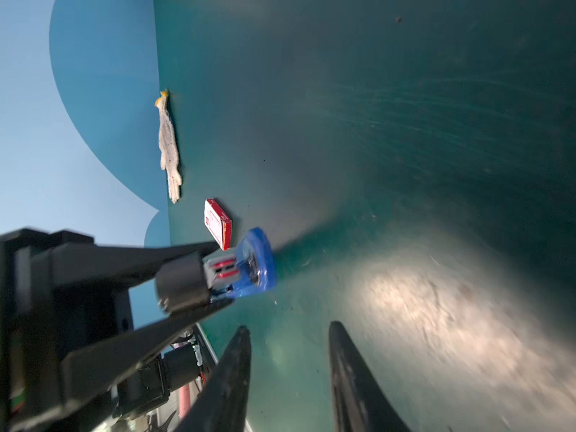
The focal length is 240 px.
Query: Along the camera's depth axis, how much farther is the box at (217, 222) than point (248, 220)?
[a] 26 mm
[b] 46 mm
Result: [b] 46 mm
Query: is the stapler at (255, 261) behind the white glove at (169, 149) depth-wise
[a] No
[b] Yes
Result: [a] No
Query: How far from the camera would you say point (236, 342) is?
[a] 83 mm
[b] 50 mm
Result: [a] 83 mm
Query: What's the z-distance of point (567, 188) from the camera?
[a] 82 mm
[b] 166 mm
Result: [a] 82 mm
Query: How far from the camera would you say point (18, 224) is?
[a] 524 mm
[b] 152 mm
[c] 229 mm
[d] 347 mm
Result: [a] 524 mm
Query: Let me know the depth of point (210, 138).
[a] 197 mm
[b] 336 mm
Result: [b] 336 mm
